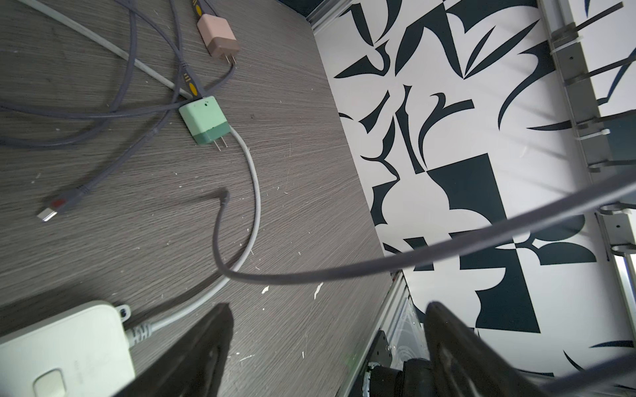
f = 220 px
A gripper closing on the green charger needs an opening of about 4.4 cm.
